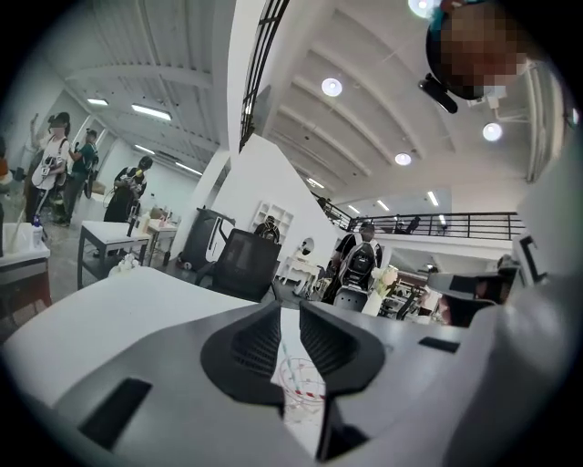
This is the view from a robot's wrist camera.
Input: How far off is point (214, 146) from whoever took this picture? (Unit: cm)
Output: 298.7 cm
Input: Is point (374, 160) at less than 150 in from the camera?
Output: Nope
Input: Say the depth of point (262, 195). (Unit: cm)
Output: 389.4 cm
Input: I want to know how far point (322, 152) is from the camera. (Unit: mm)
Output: 7117 mm
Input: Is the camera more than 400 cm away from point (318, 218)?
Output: Yep
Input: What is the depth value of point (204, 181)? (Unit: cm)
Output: 256.3 cm
